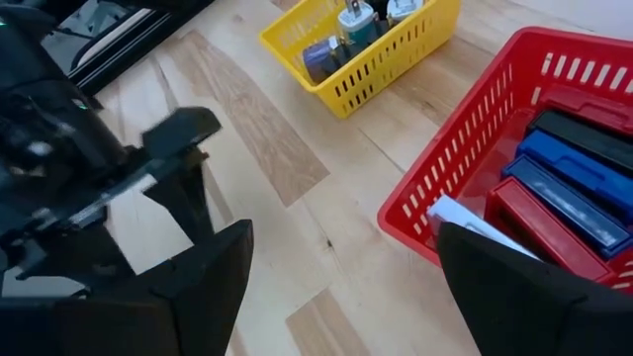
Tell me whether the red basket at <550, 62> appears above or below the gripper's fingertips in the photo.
Above.
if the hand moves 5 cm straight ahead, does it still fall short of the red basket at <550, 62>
Yep.
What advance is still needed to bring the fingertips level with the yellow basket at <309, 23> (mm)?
Around 250 mm.
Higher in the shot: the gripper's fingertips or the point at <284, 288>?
The gripper's fingertips.
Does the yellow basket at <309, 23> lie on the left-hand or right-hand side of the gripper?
Left.
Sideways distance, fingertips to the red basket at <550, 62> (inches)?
Right: 5.1 in.
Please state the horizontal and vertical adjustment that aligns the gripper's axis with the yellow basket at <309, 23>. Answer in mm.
Left: 18 mm, up: 89 mm.
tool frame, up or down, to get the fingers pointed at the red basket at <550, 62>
Up.
